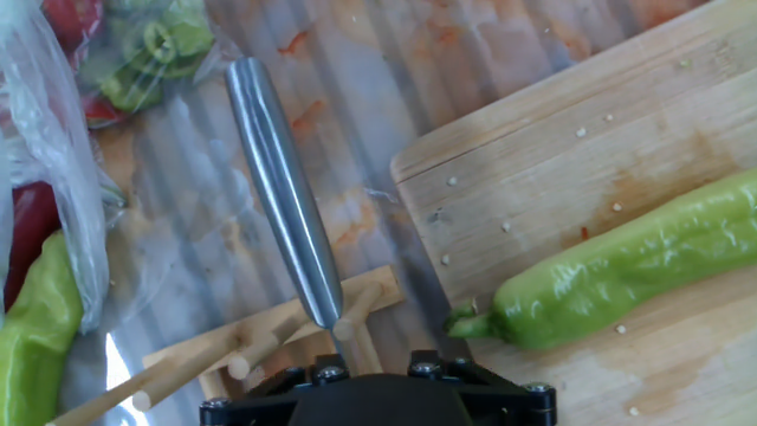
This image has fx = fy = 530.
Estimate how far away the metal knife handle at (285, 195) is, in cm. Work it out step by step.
Real span ≈ 11.8 cm
Opposite edges: (239, 59), (330, 327)
Span in pixels = √((330 − 239)² + (327 − 59)²) = 283 px
Depth = focal length × real span ÷ span in pixels = 530 × 11.8 ÷ 283 = 22.1 cm
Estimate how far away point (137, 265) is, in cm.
33.2
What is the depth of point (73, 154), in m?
0.266
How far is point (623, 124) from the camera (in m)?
0.272
